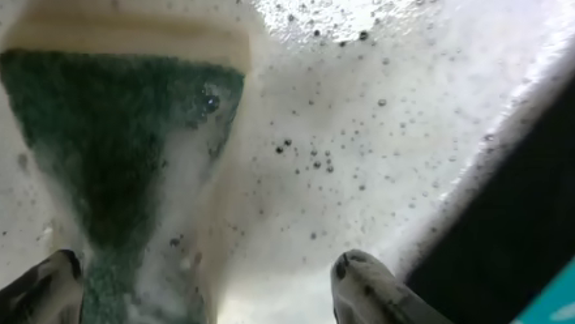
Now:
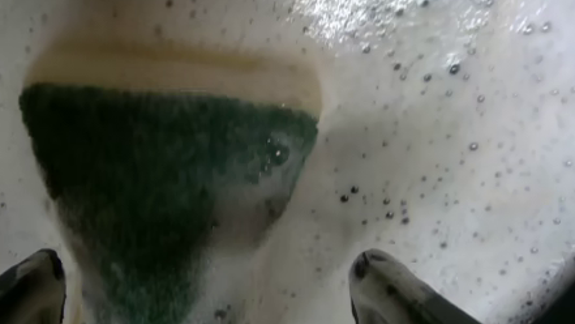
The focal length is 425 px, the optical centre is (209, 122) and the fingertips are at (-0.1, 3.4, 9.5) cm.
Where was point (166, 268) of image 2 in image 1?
[125, 201]
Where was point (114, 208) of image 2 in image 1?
[80, 152]
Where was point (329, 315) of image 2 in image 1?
[273, 254]
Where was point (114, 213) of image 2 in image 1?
[80, 156]
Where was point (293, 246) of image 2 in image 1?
[237, 188]
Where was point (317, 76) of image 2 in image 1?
[248, 40]
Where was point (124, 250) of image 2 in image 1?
[90, 186]
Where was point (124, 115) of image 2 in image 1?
[83, 73]
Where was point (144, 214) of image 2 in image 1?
[104, 156]
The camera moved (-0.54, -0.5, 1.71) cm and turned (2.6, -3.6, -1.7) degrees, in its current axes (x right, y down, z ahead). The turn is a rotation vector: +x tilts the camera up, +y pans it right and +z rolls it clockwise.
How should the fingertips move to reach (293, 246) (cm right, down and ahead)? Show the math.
In image 1: (237, 188)
Lens distortion: small
Corrected for the turn = (237, 188) rotated by (-2.6, 3.6, 1.7) degrees = (262, 210)
Shift in y = 210 − 246 = -36 px
Pixels from centre = 210 − 122 = 88 px
Depth = (focal length × move down − pixels from centre × move ahead) / shift = (425 × (-0.5) − 88 × 1.71) / (-36) = (-212.5 − 150.48) / (-36) = -362.98 / (-36) = 10.1 cm
Right of the camera = (x − centre x) × depth / focal length = (293 − 209) × 10.1 / 425 = 2.0 cm
Down from the camera = (y − centre y) × depth / focal length = (246 − 122) × 10.1 / 425 = 2.9 cm
From the fingertips = (right, down, depth) − fingertips = (2.0, 2.9, 10.1) − (-0.1, 3.4, 9.5) = (2.1, -0.5, 0.6) cm
Between the fingers? maybe
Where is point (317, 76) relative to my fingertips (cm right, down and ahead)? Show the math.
In image 1: (248, 40)
Lens distortion: small
Corrected for the turn = (248, 40) rotated by (-2.6, 3.6, 1.7) degrees = (277, 61)
Shift in x = 277 − 317 = -40 px
Pixels from centre = 277 − 209 = 68 px
Depth = (focal length × move right − pixels from centre × move ahead) / shift = (425 × (-0.54) − 68 × 1.71) / (-40) = (-229.5 − 116.28) / (-40) = -345.78 / (-40) = 8.6 cm
Right of the camera = (x − centre x) × depth / focal length = (317 − 209) × 8.6 / 425 = 2.2 cm
Down from the camera = (y − centre y) × depth / focal length = (76 − 122) × 8.6 / 425 = -0.9 cm
From the fingertips = (right, down, depth) − fingertips = (2.2, -0.9, 8.6) − (-0.1, 3.4, 9.5) = (2.3, -4.3, -0.9) cm
Between the fingers? no
